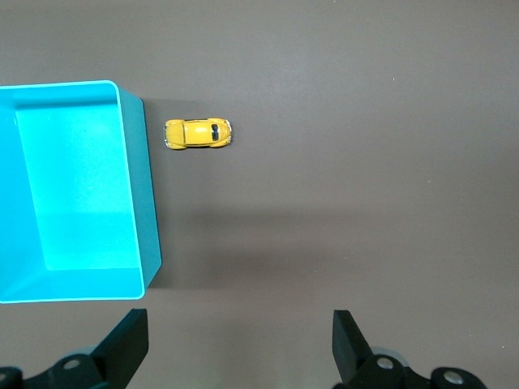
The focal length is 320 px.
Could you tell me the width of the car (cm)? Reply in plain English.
The width across the car works out to 4.4 cm.
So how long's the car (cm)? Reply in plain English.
Physically, the car is about 11.0 cm in length.
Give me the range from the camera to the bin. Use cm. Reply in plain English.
The z-distance from the camera to the bin is 50.0 cm.
